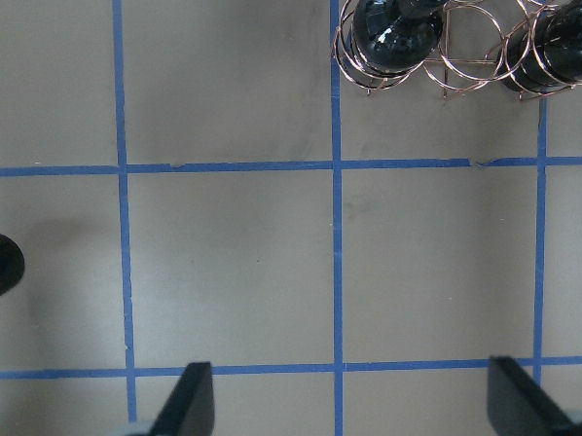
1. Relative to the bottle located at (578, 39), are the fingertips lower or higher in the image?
lower
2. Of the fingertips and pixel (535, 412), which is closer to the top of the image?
the fingertips
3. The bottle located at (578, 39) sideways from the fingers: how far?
right 199 millimeters
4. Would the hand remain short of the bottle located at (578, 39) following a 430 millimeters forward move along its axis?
nope
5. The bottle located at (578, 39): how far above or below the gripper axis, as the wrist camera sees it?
up 170 millimeters
